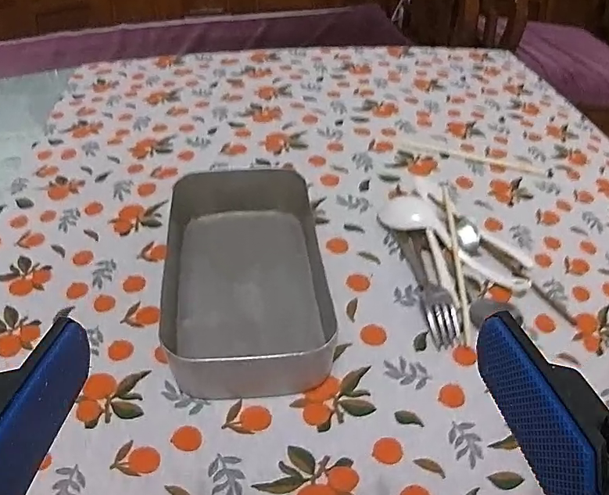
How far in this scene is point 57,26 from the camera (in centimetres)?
123.4

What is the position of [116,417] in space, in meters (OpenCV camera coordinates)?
(-0.134, 0.127, 0.317)

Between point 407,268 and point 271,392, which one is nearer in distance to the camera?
point 271,392

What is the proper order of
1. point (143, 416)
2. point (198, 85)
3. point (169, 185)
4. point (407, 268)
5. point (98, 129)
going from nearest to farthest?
point (143, 416)
point (407, 268)
point (169, 185)
point (98, 129)
point (198, 85)

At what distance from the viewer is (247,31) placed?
1184 millimetres

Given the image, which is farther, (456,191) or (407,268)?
(456,191)

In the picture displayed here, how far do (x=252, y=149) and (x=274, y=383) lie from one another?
1.069 feet

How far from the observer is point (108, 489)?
27.6cm

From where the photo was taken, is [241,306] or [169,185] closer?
[241,306]

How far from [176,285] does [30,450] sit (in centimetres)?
32.5

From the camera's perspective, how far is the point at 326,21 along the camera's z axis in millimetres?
1233

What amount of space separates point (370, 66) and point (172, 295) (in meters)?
0.566

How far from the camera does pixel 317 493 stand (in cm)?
28.7

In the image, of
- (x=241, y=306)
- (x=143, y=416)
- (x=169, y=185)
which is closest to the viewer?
(x=143, y=416)

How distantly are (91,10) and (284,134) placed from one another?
3.464ft

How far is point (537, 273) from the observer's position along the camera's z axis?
0.432m

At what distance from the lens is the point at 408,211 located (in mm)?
465

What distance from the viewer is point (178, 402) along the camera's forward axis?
0.332m

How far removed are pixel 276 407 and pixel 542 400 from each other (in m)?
0.269

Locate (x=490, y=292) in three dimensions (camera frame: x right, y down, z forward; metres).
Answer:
(0.169, 0.044, 0.416)

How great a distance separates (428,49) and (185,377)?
2.510ft

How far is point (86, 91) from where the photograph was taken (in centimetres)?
68.3

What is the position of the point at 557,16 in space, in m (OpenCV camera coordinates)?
(0.919, -0.787, 1.400)
